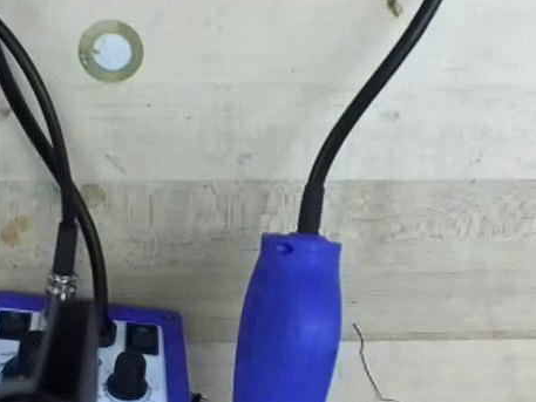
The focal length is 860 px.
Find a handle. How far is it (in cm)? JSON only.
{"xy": [291, 304], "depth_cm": 32.8}
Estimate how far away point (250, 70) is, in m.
0.37
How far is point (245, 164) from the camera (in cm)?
38.9
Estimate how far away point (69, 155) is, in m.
0.38
